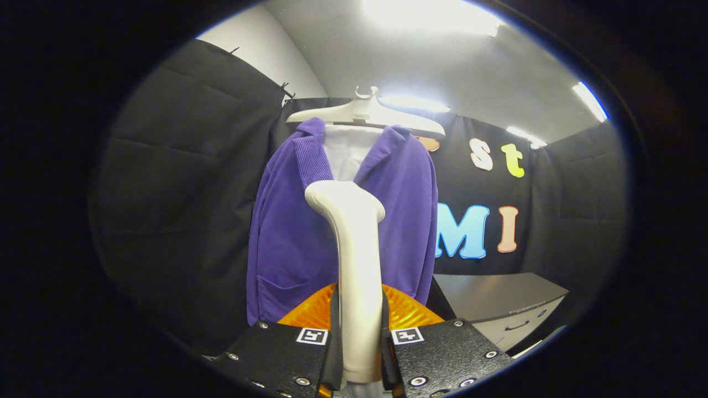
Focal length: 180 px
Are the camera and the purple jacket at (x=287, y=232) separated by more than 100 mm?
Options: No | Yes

Yes

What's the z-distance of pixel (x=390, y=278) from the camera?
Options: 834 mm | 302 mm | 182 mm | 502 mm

302 mm

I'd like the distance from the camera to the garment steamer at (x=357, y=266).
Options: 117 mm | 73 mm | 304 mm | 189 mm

117 mm

